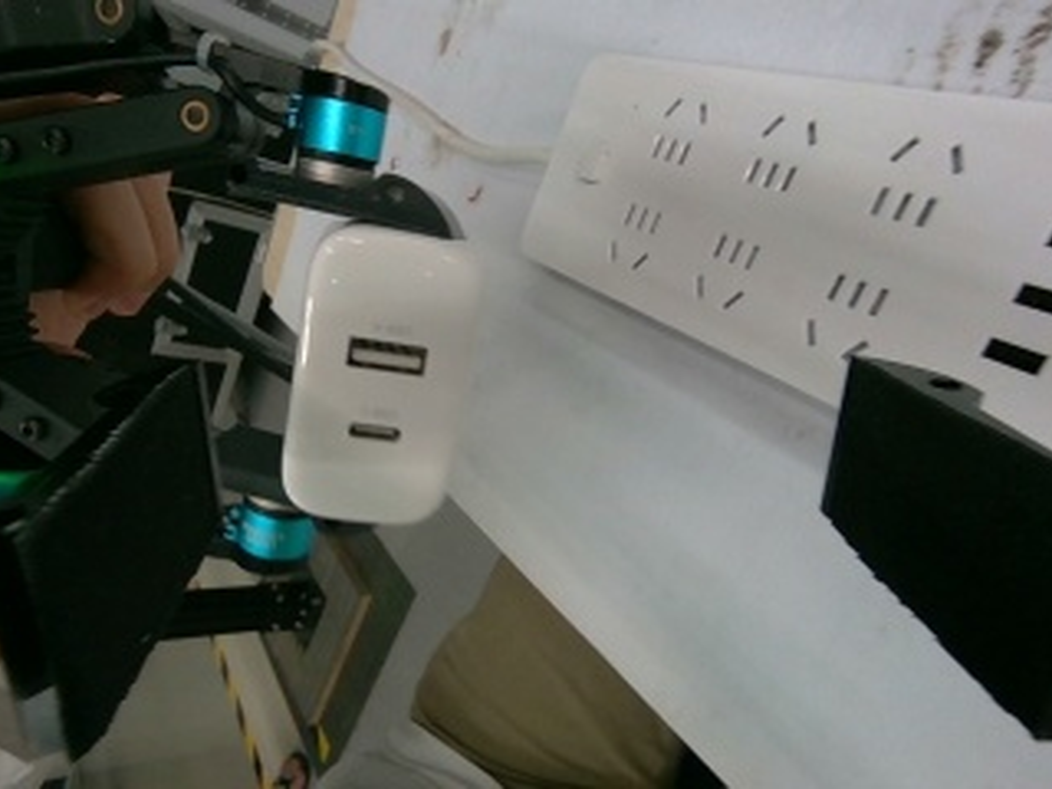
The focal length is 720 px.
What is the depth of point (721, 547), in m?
0.25
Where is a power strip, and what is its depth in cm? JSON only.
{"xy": [826, 221], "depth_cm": 20.5}
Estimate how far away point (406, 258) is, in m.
0.13
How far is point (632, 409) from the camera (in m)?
0.29
